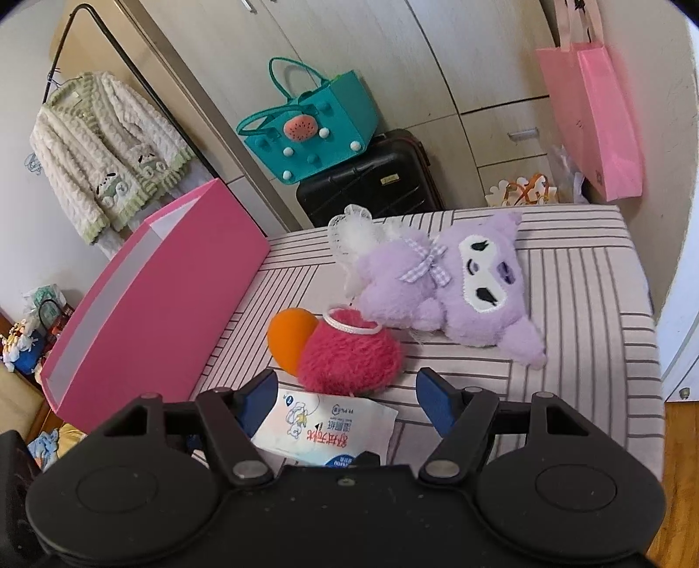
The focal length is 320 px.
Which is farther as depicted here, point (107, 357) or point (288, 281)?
point (288, 281)

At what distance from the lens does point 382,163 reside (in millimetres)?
762

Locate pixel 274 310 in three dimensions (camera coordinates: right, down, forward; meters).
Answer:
(-0.068, 0.008, 0.306)

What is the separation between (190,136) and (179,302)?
1.20 metres

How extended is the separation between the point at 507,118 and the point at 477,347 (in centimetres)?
88.5

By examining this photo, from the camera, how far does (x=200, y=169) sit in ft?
3.99

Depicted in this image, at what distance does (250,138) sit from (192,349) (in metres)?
0.71

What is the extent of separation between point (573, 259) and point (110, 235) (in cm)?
131.8

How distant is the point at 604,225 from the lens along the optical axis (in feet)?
0.62

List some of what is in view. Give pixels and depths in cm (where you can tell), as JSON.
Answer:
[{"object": "purple plush", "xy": [454, 284], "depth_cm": 17.1}, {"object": "orange ball", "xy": [290, 336], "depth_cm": 21.8}, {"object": "tissue pack", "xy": [328, 432], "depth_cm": 17.0}, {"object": "hanging pink bag", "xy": [599, 117]}, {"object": "pink pouch", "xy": [349, 354], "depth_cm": 18.7}, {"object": "black suitcase", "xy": [371, 179], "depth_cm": 79.3}]

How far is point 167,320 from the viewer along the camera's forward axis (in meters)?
0.26

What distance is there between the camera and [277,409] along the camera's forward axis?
0.20 m

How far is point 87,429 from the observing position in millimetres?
185

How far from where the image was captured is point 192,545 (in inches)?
1.42

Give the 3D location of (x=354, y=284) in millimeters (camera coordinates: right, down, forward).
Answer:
(6, -13, 223)

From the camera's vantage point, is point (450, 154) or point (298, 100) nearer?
point (298, 100)

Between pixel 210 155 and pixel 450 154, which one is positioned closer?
pixel 450 154

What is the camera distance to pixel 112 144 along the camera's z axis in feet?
2.91
